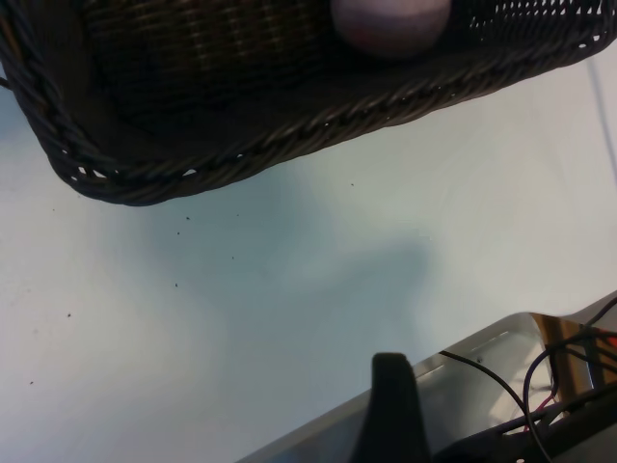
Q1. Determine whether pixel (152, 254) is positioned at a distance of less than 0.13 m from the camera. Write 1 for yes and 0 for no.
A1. 0

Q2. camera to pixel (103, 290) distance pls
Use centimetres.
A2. 28.1 cm

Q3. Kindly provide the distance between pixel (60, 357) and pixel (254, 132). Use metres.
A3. 0.167 m

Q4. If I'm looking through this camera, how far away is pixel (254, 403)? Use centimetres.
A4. 31.5 cm

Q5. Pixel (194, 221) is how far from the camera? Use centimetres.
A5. 29.6 cm

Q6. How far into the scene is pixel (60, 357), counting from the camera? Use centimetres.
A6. 27.4 cm

